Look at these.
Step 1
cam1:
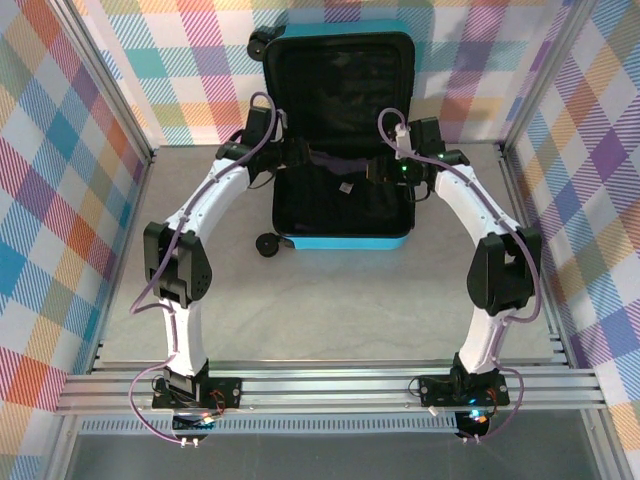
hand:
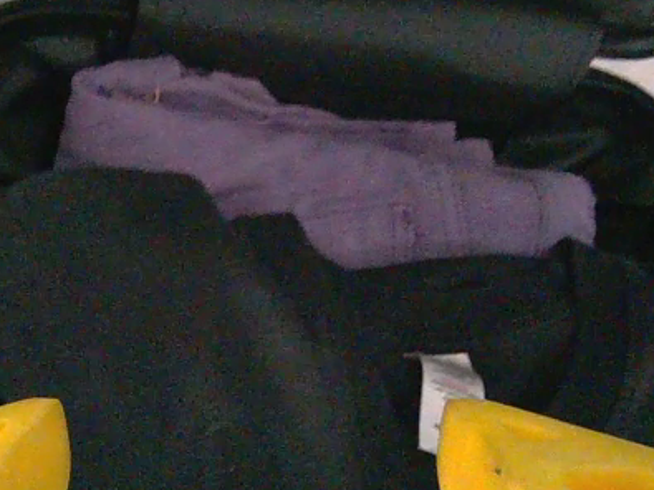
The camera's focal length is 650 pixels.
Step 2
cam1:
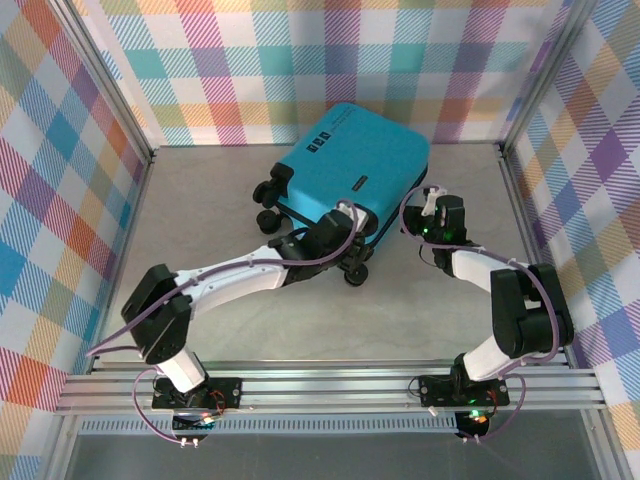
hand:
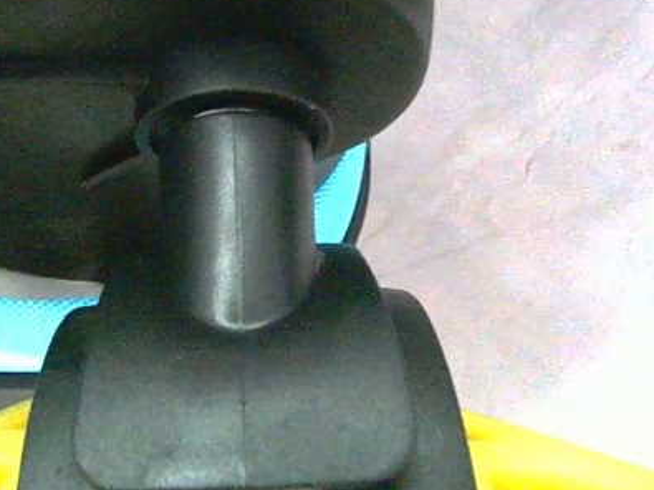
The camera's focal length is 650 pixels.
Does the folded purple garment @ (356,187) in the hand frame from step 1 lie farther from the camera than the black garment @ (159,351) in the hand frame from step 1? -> Yes
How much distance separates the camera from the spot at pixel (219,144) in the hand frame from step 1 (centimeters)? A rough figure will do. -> 26
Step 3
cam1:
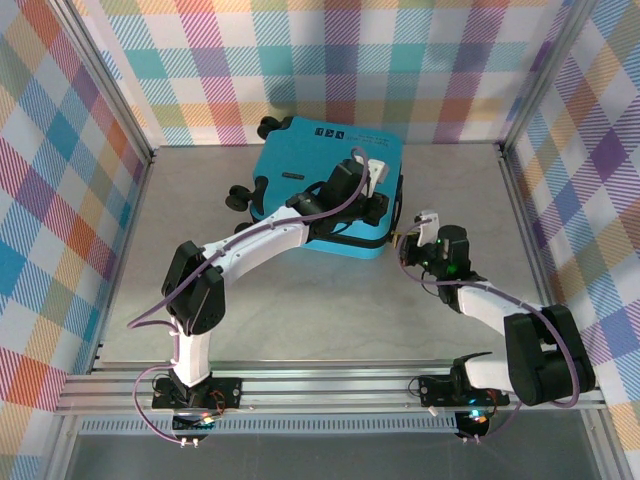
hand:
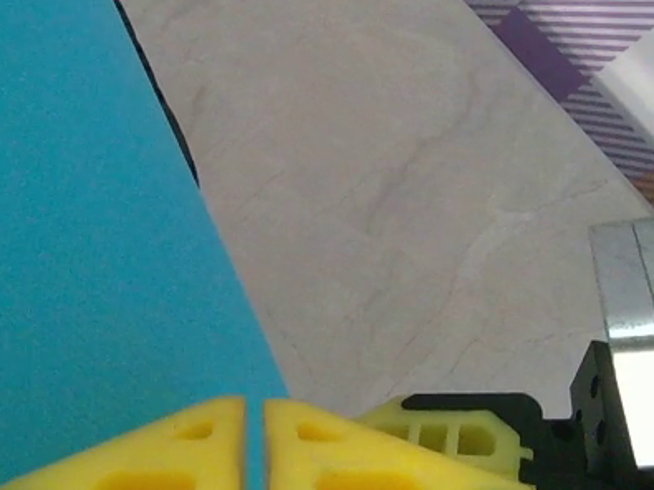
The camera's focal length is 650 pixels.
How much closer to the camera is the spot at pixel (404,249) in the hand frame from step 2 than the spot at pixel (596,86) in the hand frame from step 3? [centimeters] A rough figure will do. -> 28
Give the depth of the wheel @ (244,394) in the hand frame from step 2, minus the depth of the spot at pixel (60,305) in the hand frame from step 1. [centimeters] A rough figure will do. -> -14
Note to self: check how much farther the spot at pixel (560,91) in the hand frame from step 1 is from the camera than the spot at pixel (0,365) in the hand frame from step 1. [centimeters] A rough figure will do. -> 14
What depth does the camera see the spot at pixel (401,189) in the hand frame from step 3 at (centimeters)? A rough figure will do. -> 41
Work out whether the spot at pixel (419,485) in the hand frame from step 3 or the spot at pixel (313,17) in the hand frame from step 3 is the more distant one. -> spot at pixel (313,17) in the hand frame from step 3
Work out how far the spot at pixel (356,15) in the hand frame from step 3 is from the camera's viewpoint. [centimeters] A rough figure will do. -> 46
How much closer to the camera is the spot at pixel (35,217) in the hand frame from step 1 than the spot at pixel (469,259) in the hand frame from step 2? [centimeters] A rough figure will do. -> 7
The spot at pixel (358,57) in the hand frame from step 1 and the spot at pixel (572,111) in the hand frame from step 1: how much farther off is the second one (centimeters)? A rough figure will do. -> 8
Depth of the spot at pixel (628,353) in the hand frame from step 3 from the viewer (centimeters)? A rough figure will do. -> 13
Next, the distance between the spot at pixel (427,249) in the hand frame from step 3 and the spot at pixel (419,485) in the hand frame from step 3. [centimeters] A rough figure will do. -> 33
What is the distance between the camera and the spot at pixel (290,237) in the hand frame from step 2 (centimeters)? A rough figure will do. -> 6
